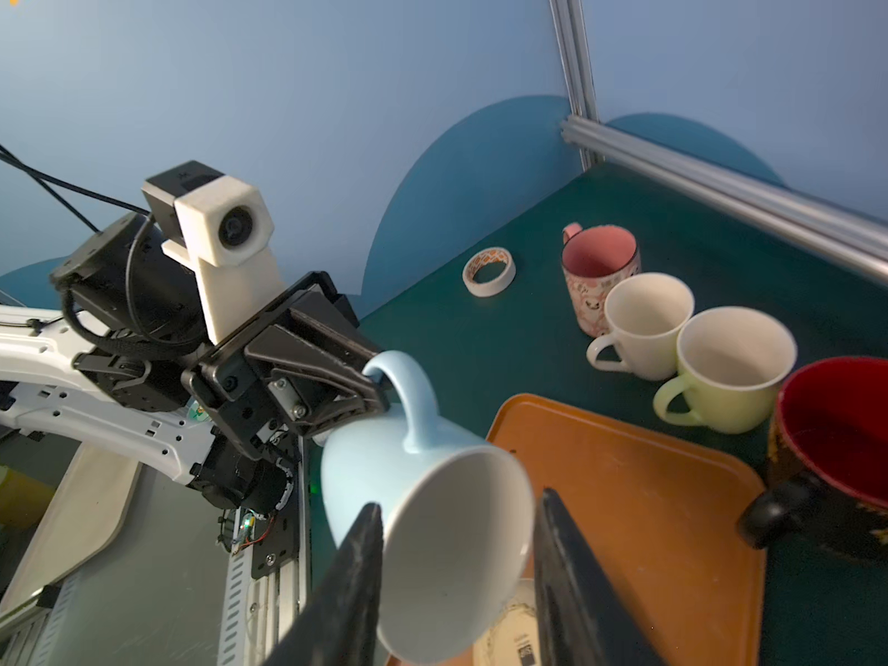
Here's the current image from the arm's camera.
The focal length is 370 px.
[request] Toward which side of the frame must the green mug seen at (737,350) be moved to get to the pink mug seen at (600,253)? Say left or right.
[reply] Left.
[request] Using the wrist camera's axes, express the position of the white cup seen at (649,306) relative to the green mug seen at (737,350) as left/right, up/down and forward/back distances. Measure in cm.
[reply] Left by 4.6 centimeters; up by 3.8 centimeters; forward by 6.4 centimeters.
